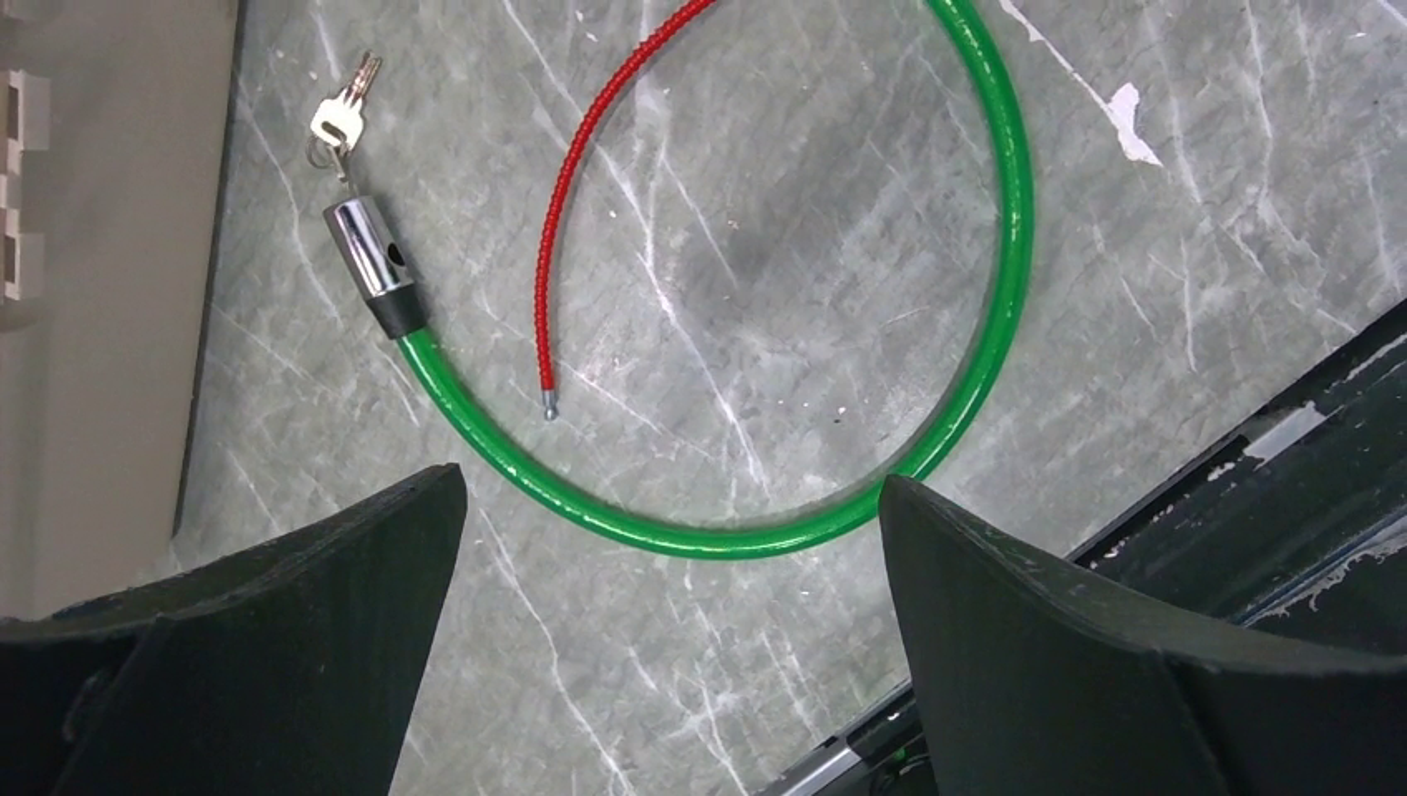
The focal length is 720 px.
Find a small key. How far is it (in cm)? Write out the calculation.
Position in the image: (339, 123)
Endpoints: (327, 142), (377, 58)
Span in pixels = sqrt((377 - 327)^2 + (142 - 58)^2) = 98 px
Physical span: about 4.0 cm
Depth = focal length * physical span / span in pixels = 720 * 4.0 / 98 = 29.4 cm
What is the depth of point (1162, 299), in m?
0.279
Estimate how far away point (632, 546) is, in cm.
32.8
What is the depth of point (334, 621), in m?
0.097
